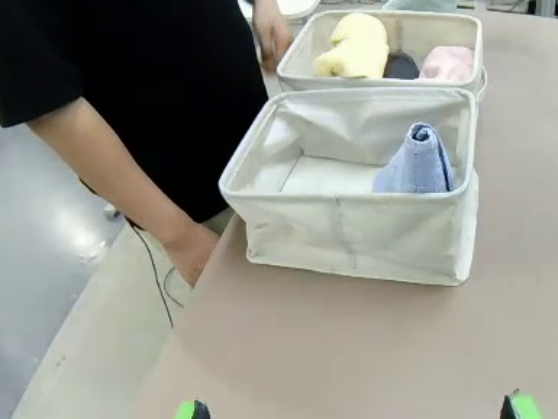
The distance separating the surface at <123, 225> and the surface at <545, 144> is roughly 182 centimeters.
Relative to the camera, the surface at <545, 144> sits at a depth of 73 centimeters.
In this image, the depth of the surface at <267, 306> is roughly 61 centimeters.
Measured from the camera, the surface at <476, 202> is 66 centimeters away.
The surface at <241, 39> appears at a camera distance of 80 centimeters.
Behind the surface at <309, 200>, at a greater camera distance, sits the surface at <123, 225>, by 164 centimeters.
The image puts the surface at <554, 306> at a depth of 53 centimeters.
